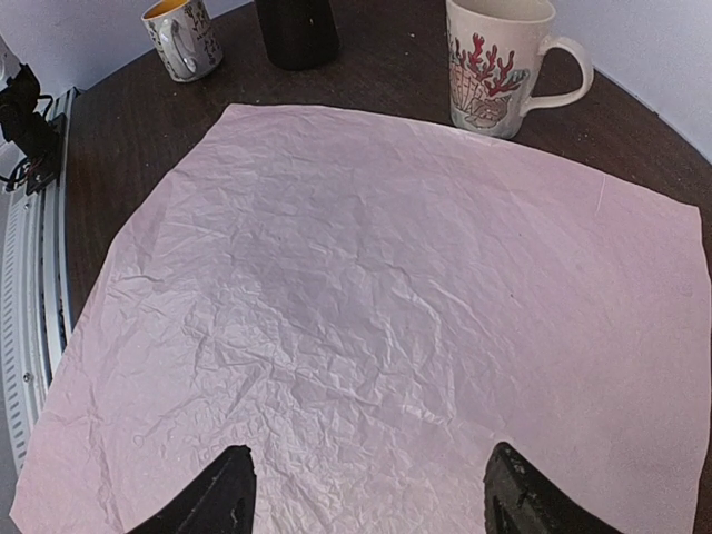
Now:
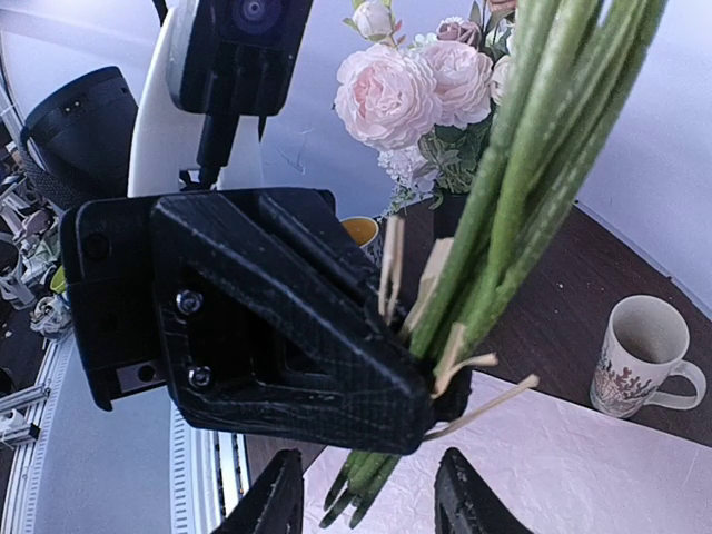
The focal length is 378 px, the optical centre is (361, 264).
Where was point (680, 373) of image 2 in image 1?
[553, 45]
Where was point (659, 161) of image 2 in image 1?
out of view
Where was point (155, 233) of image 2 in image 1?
out of view
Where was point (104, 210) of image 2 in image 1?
moved
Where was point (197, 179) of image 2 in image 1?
out of view
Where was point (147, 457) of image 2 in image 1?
out of view
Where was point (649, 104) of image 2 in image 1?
out of view
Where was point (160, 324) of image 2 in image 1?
out of view
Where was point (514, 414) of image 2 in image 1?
[356, 140]
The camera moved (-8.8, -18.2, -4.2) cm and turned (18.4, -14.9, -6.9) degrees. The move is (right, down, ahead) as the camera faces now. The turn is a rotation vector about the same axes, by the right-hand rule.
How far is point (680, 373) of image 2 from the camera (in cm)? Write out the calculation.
In image 1: (553, 45)
Lens distortion: too large to triangulate
Estimated depth ≈ 27.0 cm
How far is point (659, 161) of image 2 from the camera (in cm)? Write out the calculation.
In image 1: out of view, so can't triangulate
Estimated depth ≈ 45.5 cm
